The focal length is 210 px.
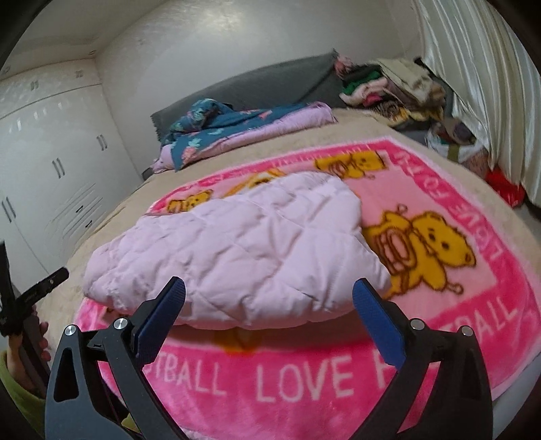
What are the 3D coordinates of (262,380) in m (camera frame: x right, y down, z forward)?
(-0.008, 0.194, 0.201)

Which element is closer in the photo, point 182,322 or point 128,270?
point 182,322

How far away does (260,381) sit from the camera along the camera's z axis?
0.657 feet

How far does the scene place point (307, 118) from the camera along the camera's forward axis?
1.236 meters

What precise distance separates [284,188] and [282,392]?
31.8cm

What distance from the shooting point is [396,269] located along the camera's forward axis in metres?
0.257

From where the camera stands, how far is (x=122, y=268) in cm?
30.1

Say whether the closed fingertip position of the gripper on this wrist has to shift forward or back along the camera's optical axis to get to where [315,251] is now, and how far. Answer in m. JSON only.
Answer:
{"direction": "forward", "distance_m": 0.081}

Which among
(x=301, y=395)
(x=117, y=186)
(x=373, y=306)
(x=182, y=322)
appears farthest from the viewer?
(x=117, y=186)

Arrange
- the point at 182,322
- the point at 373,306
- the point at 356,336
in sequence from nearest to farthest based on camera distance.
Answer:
the point at 373,306 → the point at 356,336 → the point at 182,322

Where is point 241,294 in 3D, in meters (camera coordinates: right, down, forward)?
(-0.030, 0.078, 0.211)

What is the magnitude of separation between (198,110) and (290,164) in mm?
1182

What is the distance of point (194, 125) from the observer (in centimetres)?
148.0

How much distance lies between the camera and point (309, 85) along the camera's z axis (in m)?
1.717

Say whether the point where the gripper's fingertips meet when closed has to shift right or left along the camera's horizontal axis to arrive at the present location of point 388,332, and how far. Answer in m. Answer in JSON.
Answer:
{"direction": "right", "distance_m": 0.049}

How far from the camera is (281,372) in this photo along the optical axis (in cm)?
20.4

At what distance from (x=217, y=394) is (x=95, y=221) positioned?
256.0 cm

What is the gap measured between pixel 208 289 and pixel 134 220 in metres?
0.893

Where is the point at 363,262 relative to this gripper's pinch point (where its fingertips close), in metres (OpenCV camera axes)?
(0.087, 0.001, 0.048)

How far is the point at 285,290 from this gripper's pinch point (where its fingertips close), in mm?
82

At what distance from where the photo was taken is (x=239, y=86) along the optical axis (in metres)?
1.817

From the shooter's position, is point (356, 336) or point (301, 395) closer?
point (301, 395)

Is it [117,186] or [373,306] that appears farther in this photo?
[117,186]

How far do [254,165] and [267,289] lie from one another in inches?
28.05

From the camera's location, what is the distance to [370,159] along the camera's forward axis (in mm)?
575

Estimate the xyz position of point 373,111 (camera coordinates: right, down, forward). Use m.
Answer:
(0.824, -0.878, 1.331)

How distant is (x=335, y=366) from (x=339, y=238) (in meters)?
0.152
